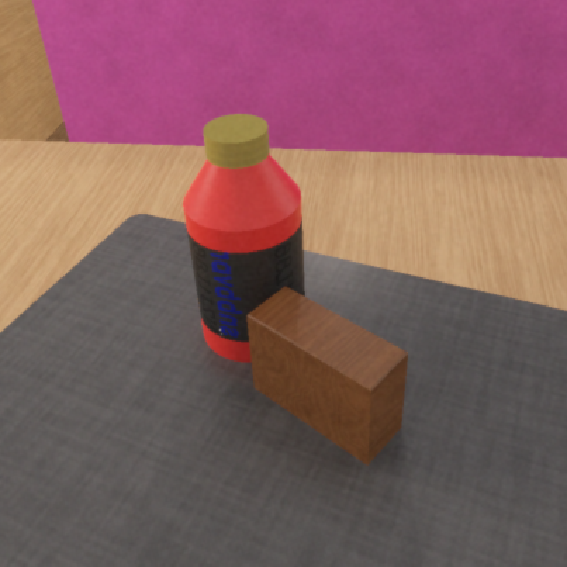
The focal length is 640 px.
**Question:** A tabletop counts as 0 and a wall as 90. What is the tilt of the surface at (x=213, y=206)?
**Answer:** Roughly 56°.

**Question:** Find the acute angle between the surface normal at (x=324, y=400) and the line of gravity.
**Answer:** Roughly 90°.

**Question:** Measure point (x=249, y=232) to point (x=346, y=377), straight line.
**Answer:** Roughly 0.078 m.

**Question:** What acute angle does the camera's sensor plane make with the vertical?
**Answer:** Roughly 40°.

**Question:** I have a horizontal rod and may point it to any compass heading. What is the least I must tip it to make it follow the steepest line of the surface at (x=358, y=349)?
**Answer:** Roughly 0°.

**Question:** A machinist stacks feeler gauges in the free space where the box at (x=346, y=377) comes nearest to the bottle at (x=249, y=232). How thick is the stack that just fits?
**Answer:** Roughly 0.004 m.

